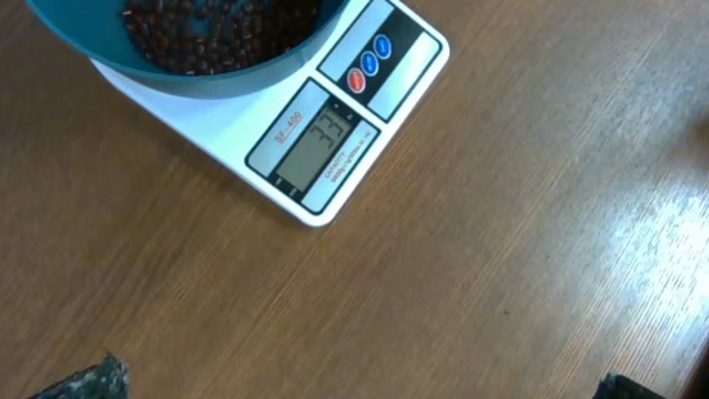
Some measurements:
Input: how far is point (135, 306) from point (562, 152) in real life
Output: 29cm
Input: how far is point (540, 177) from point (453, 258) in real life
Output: 8cm
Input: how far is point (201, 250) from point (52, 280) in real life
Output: 9cm
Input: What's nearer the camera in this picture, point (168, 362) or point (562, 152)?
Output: Point (168, 362)
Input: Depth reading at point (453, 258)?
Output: 32cm
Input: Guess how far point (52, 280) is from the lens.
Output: 30cm
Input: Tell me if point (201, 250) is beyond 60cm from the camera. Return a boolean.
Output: False
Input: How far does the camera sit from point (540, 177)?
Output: 33cm
